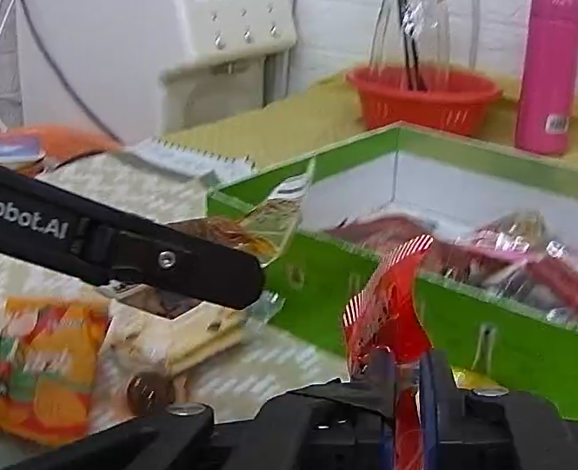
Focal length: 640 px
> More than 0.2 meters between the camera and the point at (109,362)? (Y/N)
Y
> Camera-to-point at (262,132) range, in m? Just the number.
0.729
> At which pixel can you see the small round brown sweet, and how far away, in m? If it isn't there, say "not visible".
(150,390), 0.300 meters
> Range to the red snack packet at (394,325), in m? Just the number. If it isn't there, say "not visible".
0.141
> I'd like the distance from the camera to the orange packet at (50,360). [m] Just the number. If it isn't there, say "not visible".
0.304
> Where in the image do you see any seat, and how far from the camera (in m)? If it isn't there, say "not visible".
not visible
